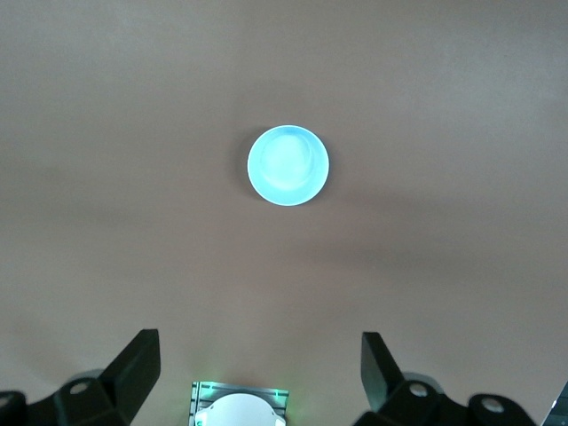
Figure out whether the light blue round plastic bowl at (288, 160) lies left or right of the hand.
right
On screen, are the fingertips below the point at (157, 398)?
No.
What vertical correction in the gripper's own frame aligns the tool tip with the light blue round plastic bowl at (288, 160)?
Move the gripper 10.0 centimeters up.
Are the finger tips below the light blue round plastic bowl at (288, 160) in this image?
Yes.
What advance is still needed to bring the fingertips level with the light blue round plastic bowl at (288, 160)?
Around 39.4 centimeters forward.
